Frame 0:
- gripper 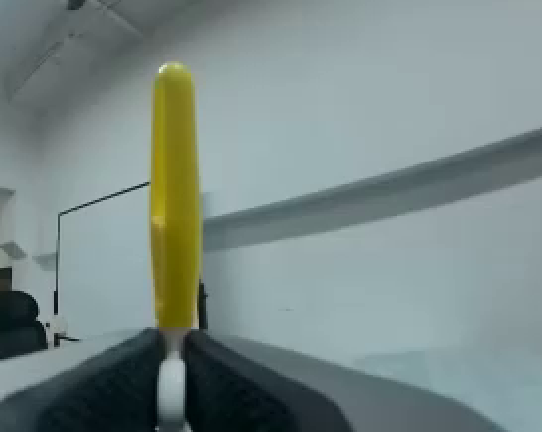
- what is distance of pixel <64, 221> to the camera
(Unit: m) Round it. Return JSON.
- {"result_m": 2.0}
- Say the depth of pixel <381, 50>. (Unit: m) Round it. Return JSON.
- {"result_m": 1.5}
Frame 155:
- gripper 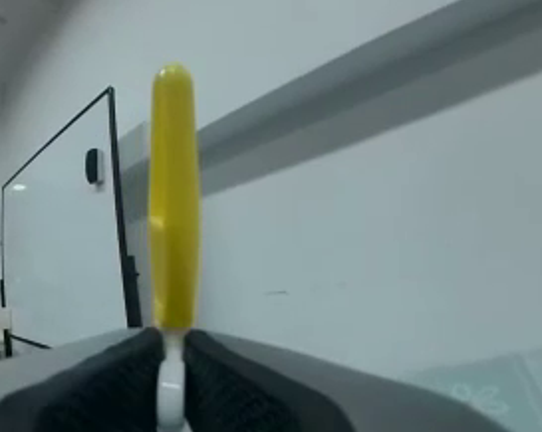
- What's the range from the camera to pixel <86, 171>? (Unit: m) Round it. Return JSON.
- {"result_m": 0.9}
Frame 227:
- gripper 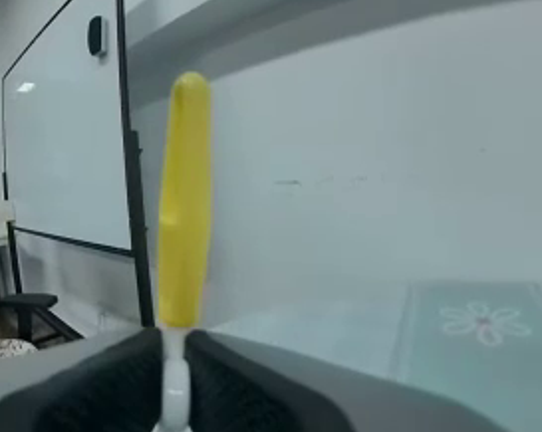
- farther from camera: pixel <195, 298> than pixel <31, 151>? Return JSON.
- {"result": false}
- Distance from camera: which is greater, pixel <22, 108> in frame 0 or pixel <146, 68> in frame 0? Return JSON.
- {"result": "pixel <22, 108> in frame 0"}
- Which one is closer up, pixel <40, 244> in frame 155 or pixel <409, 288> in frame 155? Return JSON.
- {"result": "pixel <409, 288> in frame 155"}
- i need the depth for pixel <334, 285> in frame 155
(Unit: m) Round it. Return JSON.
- {"result_m": 0.9}
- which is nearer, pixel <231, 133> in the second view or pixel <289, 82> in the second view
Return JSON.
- {"result": "pixel <289, 82> in the second view"}
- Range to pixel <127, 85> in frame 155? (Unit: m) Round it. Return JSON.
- {"result_m": 1.1}
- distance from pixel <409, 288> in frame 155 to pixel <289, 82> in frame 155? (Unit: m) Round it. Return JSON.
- {"result_m": 0.6}
